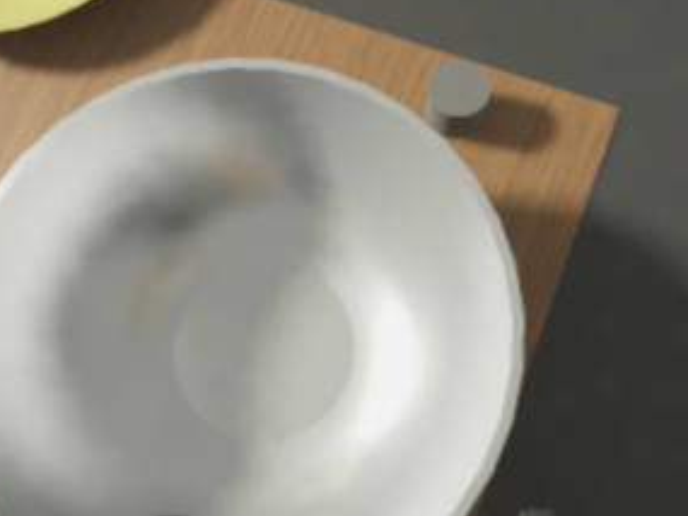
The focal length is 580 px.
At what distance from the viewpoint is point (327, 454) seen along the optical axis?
0.182 metres

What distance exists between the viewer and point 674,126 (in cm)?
21.2

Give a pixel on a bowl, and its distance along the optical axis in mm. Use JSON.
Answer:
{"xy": [232, 346], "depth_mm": 197}

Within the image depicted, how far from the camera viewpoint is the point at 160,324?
200 millimetres

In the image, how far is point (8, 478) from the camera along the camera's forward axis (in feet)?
0.500

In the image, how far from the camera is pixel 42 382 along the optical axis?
6.91 inches

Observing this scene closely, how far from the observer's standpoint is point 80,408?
0.180 metres

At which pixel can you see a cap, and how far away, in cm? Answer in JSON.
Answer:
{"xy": [457, 97], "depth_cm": 20.4}

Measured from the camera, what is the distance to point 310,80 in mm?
171

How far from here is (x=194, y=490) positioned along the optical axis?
0.580ft
